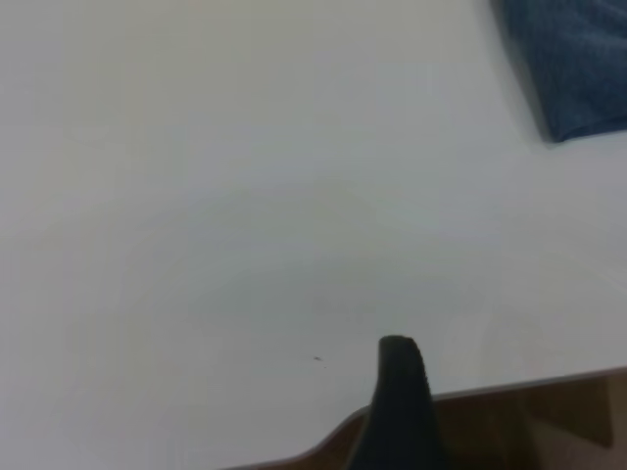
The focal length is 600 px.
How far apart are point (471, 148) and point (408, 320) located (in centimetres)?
15.8

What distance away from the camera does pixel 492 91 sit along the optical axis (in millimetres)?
493

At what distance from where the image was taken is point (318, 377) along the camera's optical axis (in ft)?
1.194

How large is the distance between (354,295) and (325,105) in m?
0.176

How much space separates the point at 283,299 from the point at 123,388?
111 mm

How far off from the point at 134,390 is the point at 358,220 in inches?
7.30

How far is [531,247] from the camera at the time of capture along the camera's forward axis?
1.364ft

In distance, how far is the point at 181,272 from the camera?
1.334 ft

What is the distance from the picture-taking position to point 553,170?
44.9 centimetres

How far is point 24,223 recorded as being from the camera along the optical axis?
427 mm

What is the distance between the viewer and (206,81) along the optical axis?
0.509 metres

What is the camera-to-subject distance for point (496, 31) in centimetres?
53.0

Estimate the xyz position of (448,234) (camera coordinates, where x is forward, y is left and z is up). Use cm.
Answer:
(42.2, -9.0, 0.5)

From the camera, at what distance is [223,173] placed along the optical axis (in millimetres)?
452

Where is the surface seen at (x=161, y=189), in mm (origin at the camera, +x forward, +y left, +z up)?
(445, 118, 39)

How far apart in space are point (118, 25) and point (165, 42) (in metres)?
0.050

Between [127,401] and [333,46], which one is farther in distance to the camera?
[333,46]

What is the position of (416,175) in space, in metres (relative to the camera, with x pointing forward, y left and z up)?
(0.450, -0.072, 0.050)

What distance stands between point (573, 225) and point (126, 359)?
313 millimetres

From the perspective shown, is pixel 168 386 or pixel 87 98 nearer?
pixel 168 386
